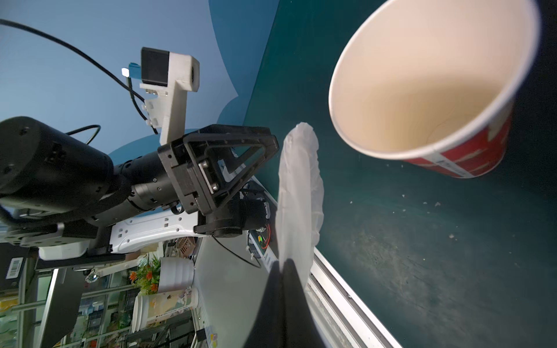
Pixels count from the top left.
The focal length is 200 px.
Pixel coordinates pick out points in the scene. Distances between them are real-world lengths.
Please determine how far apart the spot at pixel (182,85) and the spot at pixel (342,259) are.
around 30.0 cm
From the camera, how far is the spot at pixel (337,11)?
around 38.0 cm
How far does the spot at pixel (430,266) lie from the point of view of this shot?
around 21.4 cm
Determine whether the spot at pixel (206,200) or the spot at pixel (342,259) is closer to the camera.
the spot at pixel (206,200)
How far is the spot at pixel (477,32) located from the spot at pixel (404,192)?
around 18.7 cm
